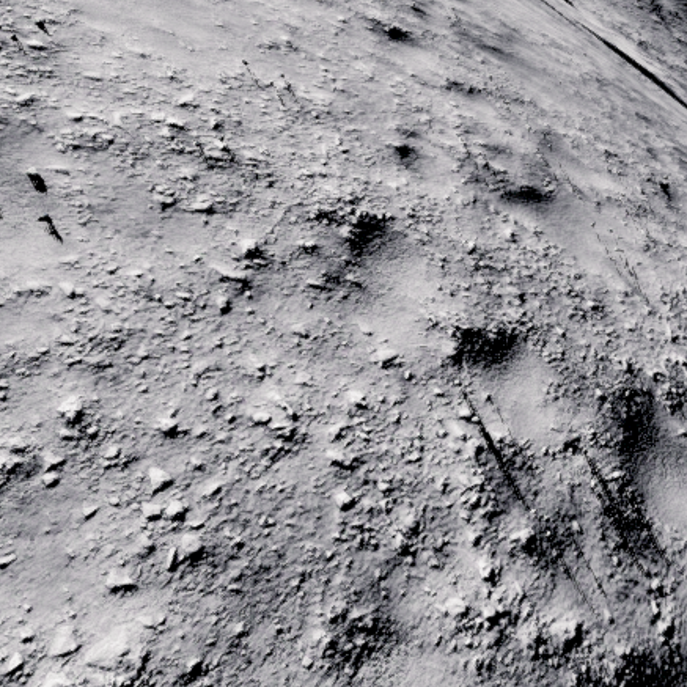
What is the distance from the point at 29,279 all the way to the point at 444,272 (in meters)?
2.38

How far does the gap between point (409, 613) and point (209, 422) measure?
1.11 meters

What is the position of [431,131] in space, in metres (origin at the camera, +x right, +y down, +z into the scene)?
(0.81, -1.92, 4.89)

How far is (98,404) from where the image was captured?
1.92 meters

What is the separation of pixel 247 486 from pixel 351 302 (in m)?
1.29

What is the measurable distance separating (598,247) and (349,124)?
252 cm

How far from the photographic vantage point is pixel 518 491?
2498 mm

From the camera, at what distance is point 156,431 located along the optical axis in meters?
1.94

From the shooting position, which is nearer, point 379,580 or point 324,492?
point 379,580

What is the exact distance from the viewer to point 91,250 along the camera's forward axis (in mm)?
2370

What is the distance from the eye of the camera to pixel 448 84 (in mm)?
5976

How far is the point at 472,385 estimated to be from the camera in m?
2.85

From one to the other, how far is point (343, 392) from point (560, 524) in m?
1.29

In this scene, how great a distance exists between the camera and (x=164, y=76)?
3520mm

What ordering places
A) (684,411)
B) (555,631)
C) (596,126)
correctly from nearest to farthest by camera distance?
(555,631), (684,411), (596,126)

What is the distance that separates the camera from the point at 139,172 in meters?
2.83

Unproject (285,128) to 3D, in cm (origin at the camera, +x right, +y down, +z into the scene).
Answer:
(-41, -150, 376)

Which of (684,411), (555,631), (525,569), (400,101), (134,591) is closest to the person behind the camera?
(134,591)

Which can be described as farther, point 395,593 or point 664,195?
point 664,195

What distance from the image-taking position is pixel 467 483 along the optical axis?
2.40 m

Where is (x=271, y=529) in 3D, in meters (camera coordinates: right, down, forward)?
(-0.28, 0.72, 1.87)

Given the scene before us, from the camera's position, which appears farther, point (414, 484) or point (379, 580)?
point (414, 484)

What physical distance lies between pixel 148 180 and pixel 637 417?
3.34 metres
